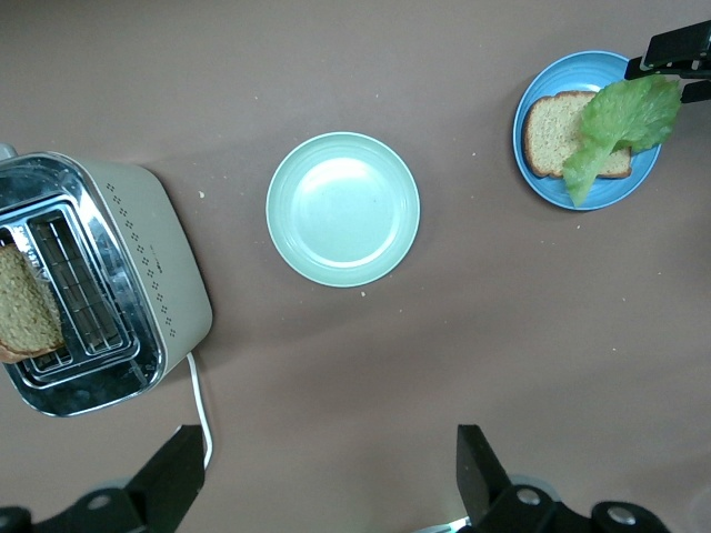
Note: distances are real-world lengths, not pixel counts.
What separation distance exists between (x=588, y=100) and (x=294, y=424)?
0.59m

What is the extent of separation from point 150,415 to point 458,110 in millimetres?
604

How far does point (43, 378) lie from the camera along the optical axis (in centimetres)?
41.5

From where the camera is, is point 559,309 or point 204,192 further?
point 559,309

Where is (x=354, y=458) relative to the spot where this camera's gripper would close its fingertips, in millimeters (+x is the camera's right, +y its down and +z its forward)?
(4, 217, 477)

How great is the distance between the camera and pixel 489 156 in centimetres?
57.4

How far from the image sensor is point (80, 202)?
39.2 cm

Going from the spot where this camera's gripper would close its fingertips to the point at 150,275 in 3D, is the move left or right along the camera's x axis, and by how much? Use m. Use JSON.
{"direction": "left", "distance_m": 0.202}

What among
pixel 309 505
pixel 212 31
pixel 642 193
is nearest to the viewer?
pixel 212 31

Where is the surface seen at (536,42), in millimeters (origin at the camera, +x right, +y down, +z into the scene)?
(229, -295, 551)

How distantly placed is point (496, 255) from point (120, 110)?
0.53 meters

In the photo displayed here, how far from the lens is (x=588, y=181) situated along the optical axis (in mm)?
537

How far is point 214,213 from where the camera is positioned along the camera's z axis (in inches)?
22.60

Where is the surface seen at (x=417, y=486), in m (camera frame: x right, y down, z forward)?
(0.089, 0.329, 0.653)

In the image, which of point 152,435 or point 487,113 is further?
point 152,435

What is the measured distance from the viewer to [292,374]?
0.62 m

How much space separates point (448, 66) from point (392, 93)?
8.0 cm

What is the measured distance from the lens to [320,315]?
60.3 centimetres

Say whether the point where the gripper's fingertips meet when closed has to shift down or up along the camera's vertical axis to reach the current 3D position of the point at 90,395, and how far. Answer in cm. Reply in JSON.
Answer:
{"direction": "down", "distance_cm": 6.1}

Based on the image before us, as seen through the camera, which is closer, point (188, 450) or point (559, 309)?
point (188, 450)

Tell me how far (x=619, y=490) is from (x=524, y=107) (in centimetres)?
59.8

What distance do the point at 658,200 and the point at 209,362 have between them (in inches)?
26.25

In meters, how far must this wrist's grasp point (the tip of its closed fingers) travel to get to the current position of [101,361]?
0.35

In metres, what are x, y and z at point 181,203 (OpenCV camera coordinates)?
(-0.236, -0.090, 0.570)

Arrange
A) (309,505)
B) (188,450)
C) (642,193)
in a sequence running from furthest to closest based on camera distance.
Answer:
(309,505), (642,193), (188,450)

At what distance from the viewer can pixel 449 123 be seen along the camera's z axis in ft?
1.85

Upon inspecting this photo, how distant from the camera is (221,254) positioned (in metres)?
0.58
